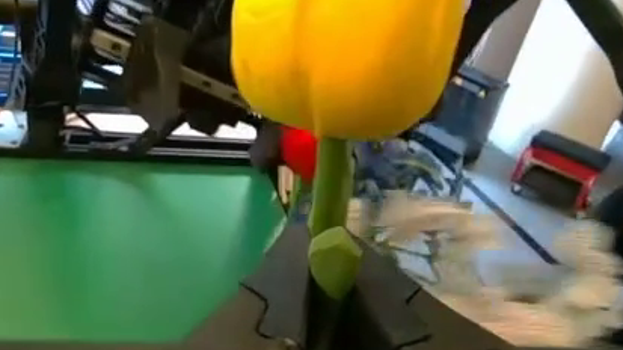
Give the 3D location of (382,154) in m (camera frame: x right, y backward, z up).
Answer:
(0.048, -0.342, 0.014)

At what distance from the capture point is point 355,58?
7.4 centimetres

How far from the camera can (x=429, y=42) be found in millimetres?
74

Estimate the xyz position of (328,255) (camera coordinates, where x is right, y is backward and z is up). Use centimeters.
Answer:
(0.3, -8.6, -1.4)

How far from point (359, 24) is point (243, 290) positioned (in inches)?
1.71

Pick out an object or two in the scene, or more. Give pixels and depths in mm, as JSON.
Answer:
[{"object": "yellow tulip", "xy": [346, 11], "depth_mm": 73}]

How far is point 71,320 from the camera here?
494 millimetres

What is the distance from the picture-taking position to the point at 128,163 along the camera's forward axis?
2.529 feet

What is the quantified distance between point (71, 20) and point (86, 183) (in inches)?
9.25

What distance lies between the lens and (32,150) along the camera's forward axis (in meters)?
0.71

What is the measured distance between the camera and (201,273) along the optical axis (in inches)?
23.76

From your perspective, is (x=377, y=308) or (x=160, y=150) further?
(x=160, y=150)

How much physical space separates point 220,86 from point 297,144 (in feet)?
0.25

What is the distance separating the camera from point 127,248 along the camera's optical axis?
0.61 metres

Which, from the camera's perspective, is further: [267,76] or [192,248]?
[192,248]

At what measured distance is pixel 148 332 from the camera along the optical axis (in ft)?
1.67
